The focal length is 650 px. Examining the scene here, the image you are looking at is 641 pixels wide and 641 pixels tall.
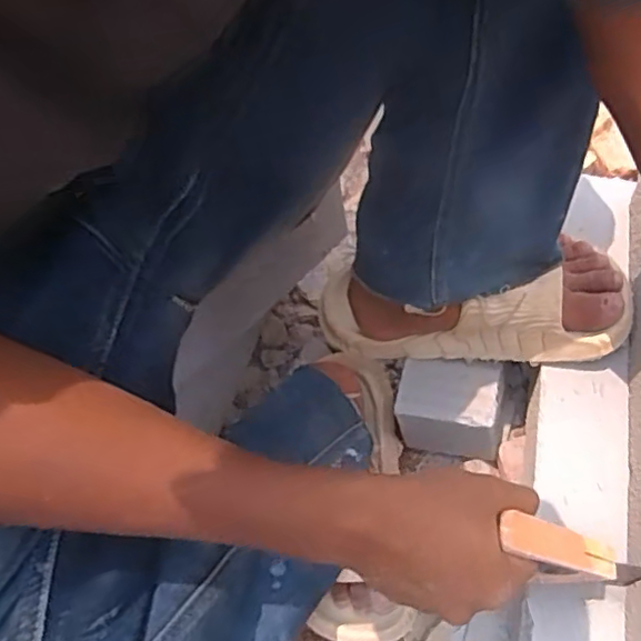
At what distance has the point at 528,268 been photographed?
497 millimetres

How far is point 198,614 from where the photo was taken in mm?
395

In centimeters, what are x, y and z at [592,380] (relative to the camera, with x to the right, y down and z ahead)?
(23.3, 5.2, 51.6)

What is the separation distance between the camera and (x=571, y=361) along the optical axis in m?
0.520

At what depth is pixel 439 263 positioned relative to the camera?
1.620ft

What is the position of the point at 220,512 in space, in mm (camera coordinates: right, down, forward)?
(-39, 88, 299)

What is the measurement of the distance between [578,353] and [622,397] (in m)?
0.057

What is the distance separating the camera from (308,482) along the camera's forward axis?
12.23 inches

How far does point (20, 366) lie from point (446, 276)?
295mm

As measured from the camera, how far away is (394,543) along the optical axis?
1.012 feet

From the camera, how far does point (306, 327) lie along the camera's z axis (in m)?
0.796

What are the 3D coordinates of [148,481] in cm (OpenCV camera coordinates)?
(-6.5, 7.0, 29.1)

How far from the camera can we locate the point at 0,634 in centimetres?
32.5

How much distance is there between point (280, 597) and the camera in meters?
0.470
